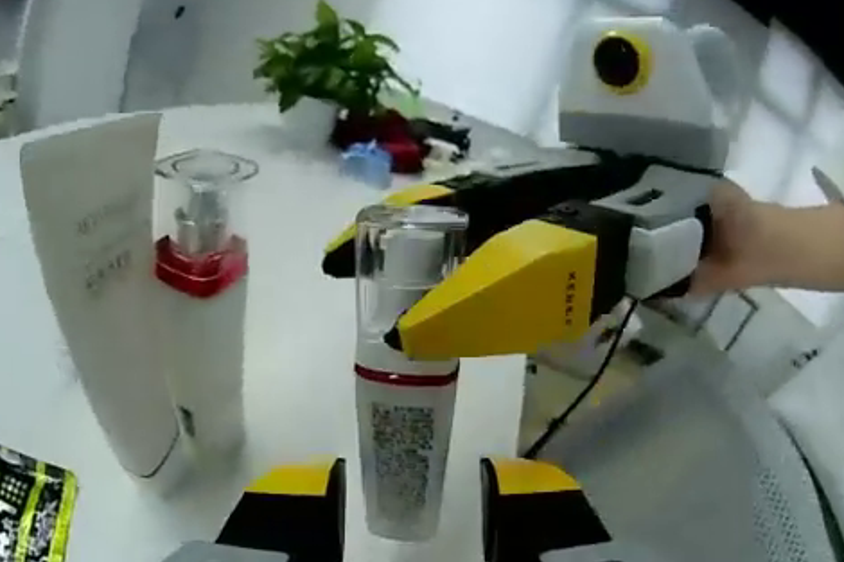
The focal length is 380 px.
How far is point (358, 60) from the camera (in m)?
0.775
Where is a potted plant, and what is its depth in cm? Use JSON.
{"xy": [331, 69], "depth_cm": 71.6}
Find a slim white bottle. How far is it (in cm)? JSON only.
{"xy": [410, 248], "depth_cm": 8.4}
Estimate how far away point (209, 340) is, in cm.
14.9
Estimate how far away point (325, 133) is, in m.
0.878
